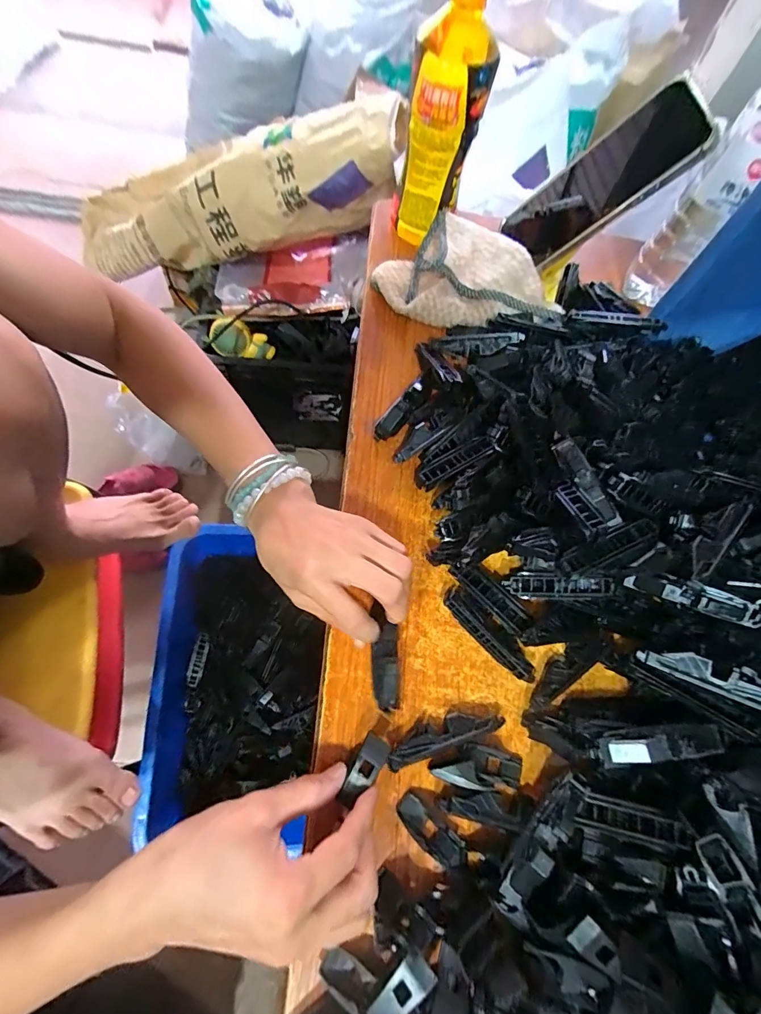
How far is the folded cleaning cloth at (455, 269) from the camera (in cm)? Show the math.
Opposite edges: (371, 277), (561, 314)
Real size ≈ 19.1 cm
Size in pixels = √((561 − 371)² + (314 − 277)²) = 194 px
Focal length ≈ 420 px
Distance = focal length × real size ÷ size in pixels = 420 × 19.1 ÷ 194 = 41.4 cm
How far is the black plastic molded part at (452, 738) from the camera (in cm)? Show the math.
Opposite edges: (386, 759), (504, 718)
Real size ≈ 8.1 cm
Size in pixels = √((504 − 386)² + (759 − 718)²) = 125 px
Distance = focal length × real size ÷ size in pixels = 420 × 8.1 ÷ 125 = 27.2 cm
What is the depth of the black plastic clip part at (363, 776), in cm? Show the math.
Opposite edges: (381, 738), (342, 806)
Real size ≈ 4.8 cm
Size in pixels = √((381 − 342)² + (806 − 738)²) = 78 px
Distance = focal length × real size ÷ size in pixels = 420 × 4.8 ÷ 78 = 25.8 cm
